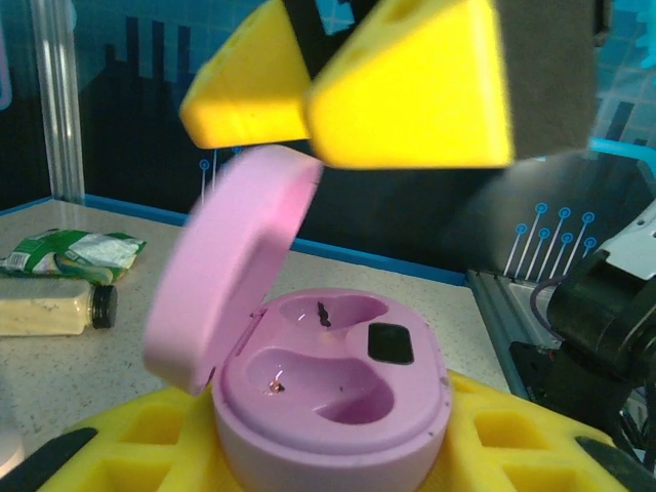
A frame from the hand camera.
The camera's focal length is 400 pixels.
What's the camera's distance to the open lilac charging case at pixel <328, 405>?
roughly 2.5 inches

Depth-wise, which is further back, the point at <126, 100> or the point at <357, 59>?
the point at <126, 100>

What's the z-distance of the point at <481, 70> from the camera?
roughly 2.7 inches

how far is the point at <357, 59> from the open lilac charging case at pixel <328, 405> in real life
roughly 2.4 inches

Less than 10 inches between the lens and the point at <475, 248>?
nope

